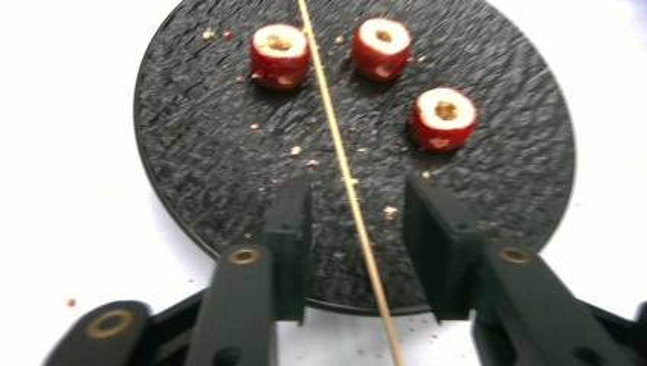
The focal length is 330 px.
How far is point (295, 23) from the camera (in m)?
0.186
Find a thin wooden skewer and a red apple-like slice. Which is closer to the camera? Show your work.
Thin wooden skewer: pixel (376, 282), depth: about 12.0 cm
Red apple-like slice: pixel (280, 55), depth: about 15.0 cm
Compare the depths: 12.0 < 15.0
Closer to the camera: thin wooden skewer
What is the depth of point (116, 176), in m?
0.150
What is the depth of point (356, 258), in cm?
12.8
